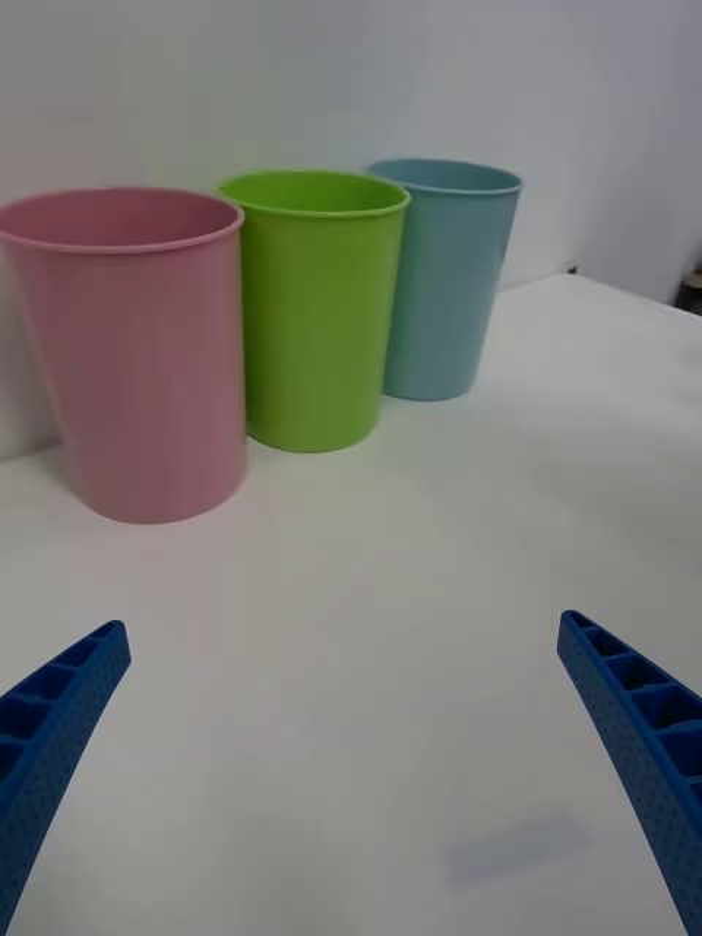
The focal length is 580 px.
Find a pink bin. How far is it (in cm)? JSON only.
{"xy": [139, 367], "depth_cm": 38.4}
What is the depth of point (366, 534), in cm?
47.4
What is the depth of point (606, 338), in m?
0.816
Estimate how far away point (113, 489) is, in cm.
45.0
